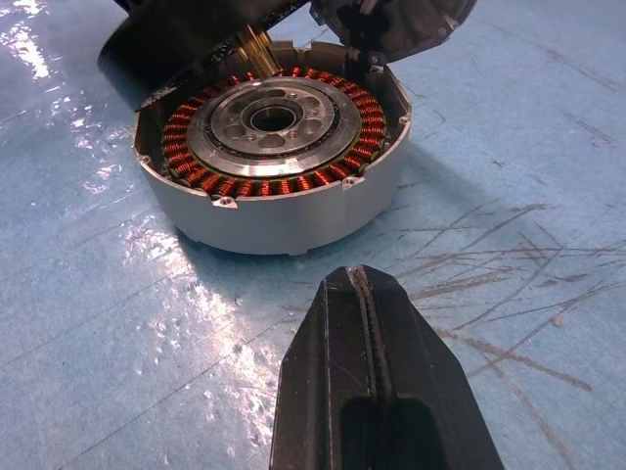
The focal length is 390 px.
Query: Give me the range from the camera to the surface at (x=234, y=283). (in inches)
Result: about 5.0 inches
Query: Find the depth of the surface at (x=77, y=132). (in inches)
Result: about 7.2 inches
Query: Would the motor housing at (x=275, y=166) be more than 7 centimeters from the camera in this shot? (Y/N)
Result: Y
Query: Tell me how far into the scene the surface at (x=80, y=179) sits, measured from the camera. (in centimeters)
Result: about 16.1 centimeters
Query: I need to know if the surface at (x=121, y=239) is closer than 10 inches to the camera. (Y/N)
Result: Y
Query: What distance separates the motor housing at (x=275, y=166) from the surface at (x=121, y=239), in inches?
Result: about 2.5 inches
